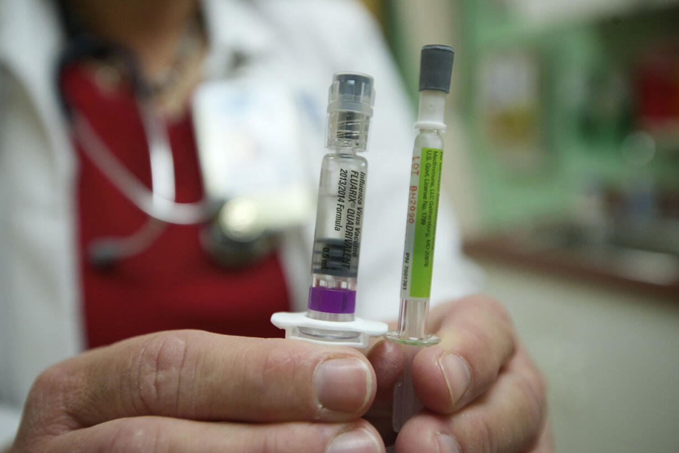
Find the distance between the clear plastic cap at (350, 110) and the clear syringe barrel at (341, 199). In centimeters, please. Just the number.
2.0
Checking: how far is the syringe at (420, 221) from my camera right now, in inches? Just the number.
6.1
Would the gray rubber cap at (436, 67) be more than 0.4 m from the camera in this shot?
nope
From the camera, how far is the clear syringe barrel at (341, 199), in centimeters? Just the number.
15.5
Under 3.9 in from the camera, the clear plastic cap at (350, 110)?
nope
